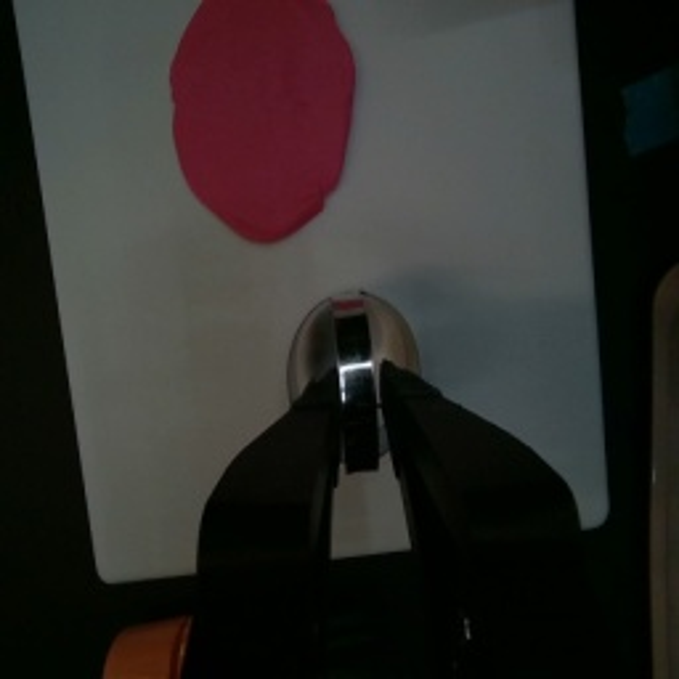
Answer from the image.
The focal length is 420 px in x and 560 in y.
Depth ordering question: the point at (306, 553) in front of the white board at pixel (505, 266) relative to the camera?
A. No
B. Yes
B
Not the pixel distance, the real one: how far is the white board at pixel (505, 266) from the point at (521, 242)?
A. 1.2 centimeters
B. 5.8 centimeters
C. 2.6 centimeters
A
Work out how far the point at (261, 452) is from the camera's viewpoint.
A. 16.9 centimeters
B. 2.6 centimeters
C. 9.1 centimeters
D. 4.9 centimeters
C
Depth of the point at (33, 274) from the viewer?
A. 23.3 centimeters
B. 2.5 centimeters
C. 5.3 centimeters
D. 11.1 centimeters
A
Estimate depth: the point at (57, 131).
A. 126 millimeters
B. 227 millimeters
B
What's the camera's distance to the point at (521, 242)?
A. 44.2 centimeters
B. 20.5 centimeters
B
